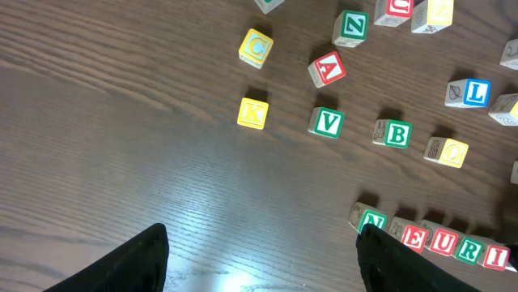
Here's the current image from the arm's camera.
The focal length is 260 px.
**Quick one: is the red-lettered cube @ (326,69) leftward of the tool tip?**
No

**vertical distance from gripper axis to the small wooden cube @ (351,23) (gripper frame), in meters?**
0.067 m up

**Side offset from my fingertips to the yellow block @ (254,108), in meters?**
0.007 m to the left

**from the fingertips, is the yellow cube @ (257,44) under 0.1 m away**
No

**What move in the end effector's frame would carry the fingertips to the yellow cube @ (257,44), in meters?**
0.003 m to the left, 0.046 m up, 0.235 m forward

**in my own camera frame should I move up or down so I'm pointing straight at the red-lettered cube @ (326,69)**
Up

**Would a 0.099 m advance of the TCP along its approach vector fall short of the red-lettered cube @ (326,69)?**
Yes

